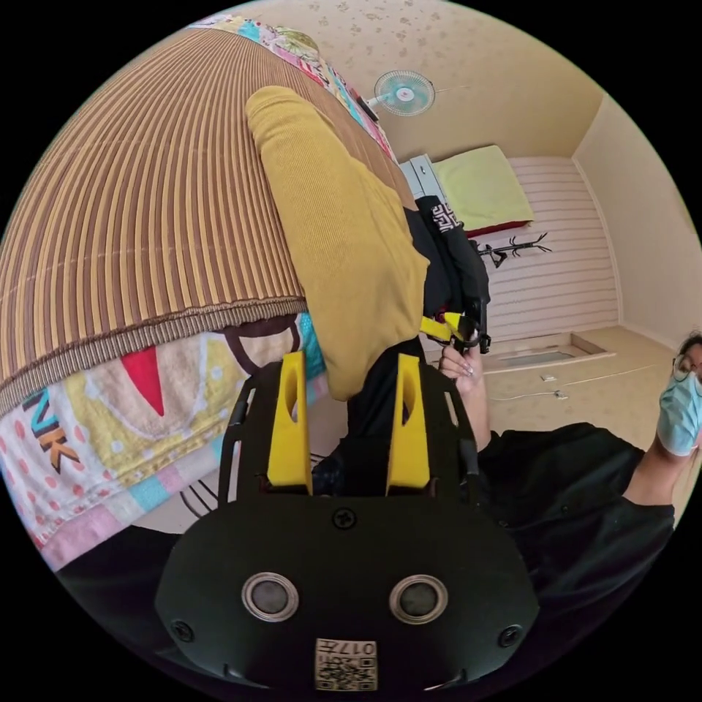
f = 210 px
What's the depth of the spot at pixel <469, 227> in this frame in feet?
6.8
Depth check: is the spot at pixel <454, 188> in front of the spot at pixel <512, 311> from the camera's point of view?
Yes.
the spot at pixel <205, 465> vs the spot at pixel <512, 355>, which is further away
spot at pixel <512, 355>
